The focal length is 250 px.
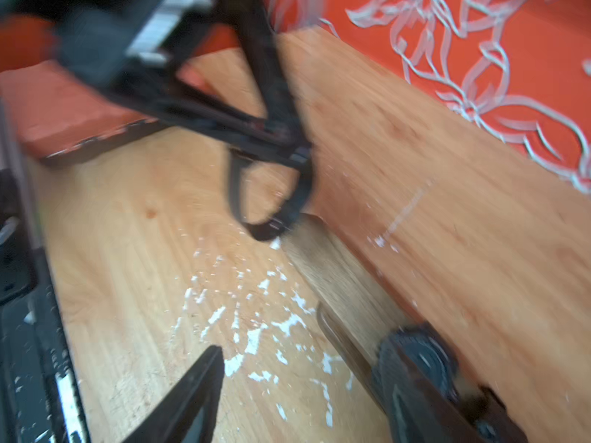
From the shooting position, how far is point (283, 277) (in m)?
0.304

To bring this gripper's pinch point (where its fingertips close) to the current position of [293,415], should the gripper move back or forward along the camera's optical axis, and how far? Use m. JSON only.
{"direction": "forward", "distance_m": 0.138}

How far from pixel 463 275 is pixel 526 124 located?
360mm

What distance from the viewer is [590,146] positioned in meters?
0.405

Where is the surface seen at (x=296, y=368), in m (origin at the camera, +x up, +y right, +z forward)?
(-0.139, 0.002, 0.254)

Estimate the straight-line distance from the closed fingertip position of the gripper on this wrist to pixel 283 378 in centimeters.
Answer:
18.1

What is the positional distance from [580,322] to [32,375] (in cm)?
59.4

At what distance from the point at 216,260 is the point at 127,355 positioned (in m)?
0.119

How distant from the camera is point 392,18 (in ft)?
1.876

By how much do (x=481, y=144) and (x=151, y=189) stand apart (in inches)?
22.97

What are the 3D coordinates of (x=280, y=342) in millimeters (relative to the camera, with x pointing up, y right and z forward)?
(-120, -16, 266)

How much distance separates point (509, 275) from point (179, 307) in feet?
1.361

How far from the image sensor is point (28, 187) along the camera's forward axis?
0.351 meters

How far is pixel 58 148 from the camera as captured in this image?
35.1 cm

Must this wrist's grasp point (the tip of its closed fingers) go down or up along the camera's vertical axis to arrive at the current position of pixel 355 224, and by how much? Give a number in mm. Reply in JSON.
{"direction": "up", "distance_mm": 45}

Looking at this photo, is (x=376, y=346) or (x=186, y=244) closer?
(x=376, y=346)

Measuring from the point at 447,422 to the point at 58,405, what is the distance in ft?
1.052

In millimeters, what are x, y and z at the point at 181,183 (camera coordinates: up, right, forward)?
(53, -169, 374)

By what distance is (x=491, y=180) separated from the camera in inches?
16.27

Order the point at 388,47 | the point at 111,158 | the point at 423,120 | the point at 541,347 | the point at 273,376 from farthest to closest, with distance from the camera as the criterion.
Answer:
1. the point at 388,47
2. the point at 423,120
3. the point at 111,158
4. the point at 541,347
5. the point at 273,376

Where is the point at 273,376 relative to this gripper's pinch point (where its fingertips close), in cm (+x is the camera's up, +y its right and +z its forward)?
(-9.4, -2.6, 15.4)

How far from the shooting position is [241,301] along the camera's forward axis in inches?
11.28

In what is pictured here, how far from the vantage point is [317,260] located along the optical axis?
225 mm

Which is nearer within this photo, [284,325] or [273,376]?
[273,376]

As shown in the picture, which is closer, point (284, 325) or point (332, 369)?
point (332, 369)

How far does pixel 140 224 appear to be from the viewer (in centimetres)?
33.2

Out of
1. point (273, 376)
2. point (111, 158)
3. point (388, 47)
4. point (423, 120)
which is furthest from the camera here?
point (388, 47)
